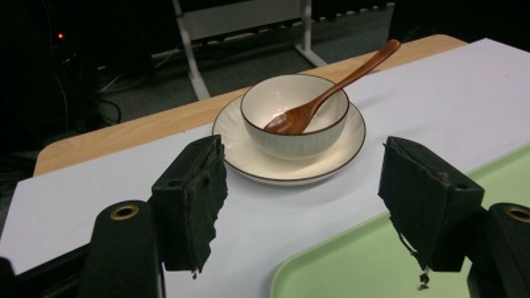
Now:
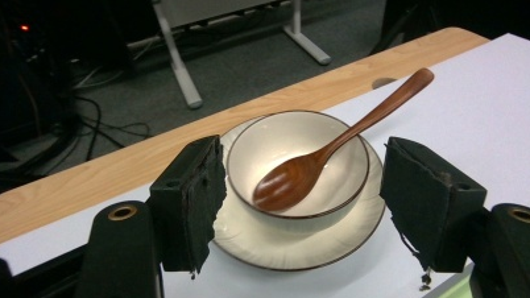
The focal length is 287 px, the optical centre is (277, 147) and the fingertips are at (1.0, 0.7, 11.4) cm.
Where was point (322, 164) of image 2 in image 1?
[314, 110]
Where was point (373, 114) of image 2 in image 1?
[355, 74]
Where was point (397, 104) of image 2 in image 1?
[373, 66]
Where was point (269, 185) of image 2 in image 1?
[275, 125]
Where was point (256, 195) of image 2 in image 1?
[266, 130]
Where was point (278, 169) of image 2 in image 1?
[281, 116]
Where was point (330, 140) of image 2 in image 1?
[320, 93]
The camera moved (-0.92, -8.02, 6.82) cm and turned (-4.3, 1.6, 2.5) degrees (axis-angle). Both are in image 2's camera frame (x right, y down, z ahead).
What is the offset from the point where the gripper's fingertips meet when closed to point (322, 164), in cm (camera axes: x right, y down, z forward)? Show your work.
In image 1: (314, 110)
Lens distortion: small
Without the rotation = (314, 110) rotated by (4.3, -1.6, -2.5) degrees = (304, 87)
Disparity in y = 87 - 164 = -77 px
Pixels from centre = 87 - 147 = -60 px
Depth = (focal length · move down - pixels from centre · move ahead) / disparity = (287 · (-8.02) - (-60) · 6.82) / (-77) = (-2301.74 - (-409.2)) / (-77) = -1892.54 / (-77) = 24.6 cm
Right of the camera = (x - centre x) · depth / focal length = (322 - 277) · 24.6 / 287 = 3.9 cm
Down from the camera = (y - centre y) · depth / focal length = (164 - 147) · 24.6 / 287 = 1.5 cm
Offset = (right, down, depth) - fingertips = (3.9, 1.5, 24.6) - (1.0, 0.7, 11.4) = (2.9, 0.8, 13.2) cm
Would the fingertips close on that exact spot? no
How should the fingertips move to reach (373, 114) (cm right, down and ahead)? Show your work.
In image 1: (355, 74)
Lens distortion: small
Without the rotation = (355, 74) rotated by (4.3, -1.6, -2.5) degrees = (344, 48)
Disparity in y = 48 - 114 = -66 px
Pixels from centre = 48 - 147 = -99 px
Depth = (focal length · move down - pixels from centre · move ahead) / disparity = (287 · (-8.02) - (-99) · 6.82) / (-66) = (-2301.74 - (-675.18)) / (-66) = -1626.56 / (-66) = 24.6 cm
Right of the camera = (x - centre x) · depth / focal length = (373 - 277) · 24.6 / 287 = 8.2 cm
Down from the camera = (y - centre y) · depth / focal length = (114 - 147) · 24.6 / 287 = -2.8 cm
Offset = (right, down, depth) - fingertips = (8.2, -2.8, 24.6) - (1.0, 0.7, 11.4) = (7.2, -3.5, 13.2) cm
Would the fingertips close on that exact spot? no
